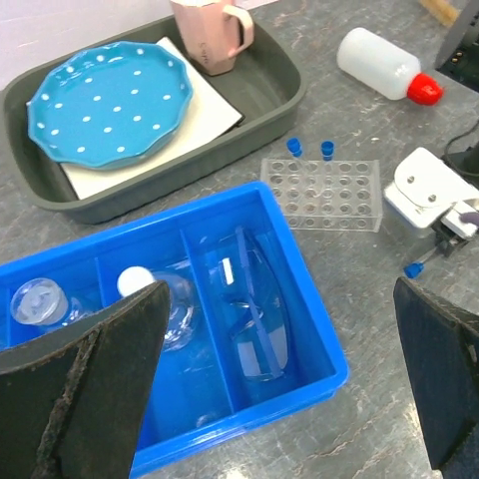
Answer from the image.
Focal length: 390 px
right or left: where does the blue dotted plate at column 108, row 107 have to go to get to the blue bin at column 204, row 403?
right
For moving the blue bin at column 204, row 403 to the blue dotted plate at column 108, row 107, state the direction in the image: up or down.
up
